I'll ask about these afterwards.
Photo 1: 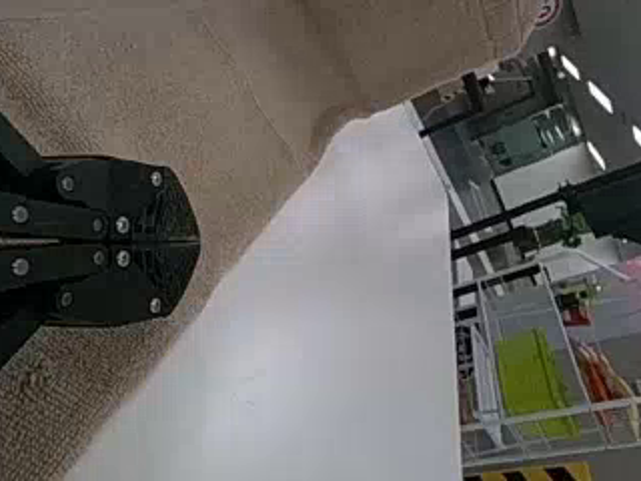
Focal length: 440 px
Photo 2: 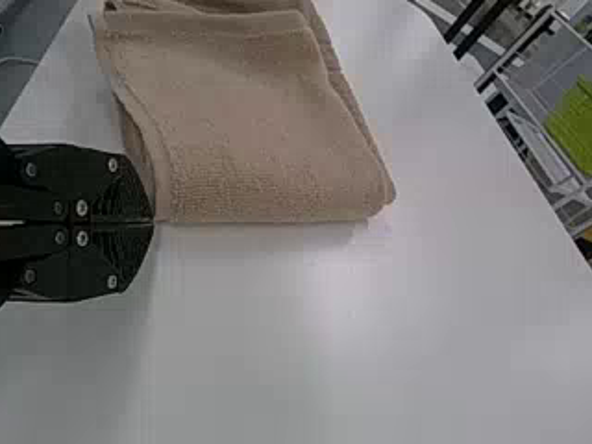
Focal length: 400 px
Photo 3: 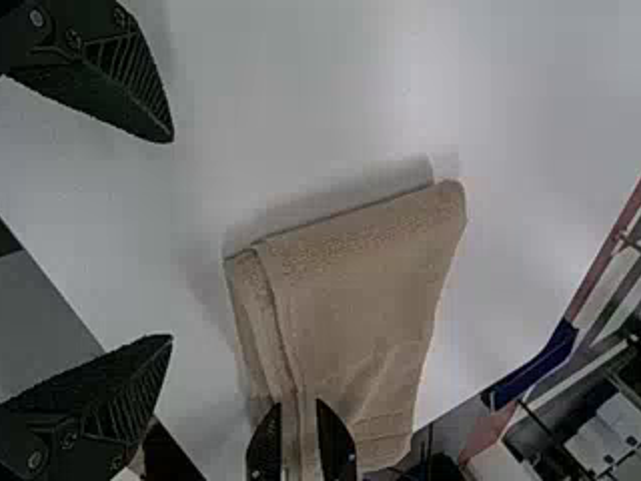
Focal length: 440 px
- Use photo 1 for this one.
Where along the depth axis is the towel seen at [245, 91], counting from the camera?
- As far as I can tell, the towel seen at [245, 91] is 0.344m from the camera.
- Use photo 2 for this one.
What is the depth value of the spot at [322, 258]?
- The spot at [322, 258] is at a depth of 0.265m.
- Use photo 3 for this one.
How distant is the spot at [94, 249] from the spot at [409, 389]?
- In the real scene, the spot at [409, 389] and the spot at [94, 249] are separated by 0.388m, point to point.
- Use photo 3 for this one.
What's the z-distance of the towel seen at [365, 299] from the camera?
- The distance from the camera to the towel seen at [365, 299] is 0.346m.
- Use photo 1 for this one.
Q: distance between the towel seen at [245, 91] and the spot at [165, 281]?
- Straight-line distance, the towel seen at [245, 91] to the spot at [165, 281]: 0.216m.
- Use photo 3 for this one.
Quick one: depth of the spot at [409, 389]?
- Along the camera's viewing axis, the spot at [409, 389] is 0.501m out.
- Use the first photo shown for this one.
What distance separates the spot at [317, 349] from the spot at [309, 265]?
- From the spot at [317, 349] to the spot at [309, 265] it is 0.071m.
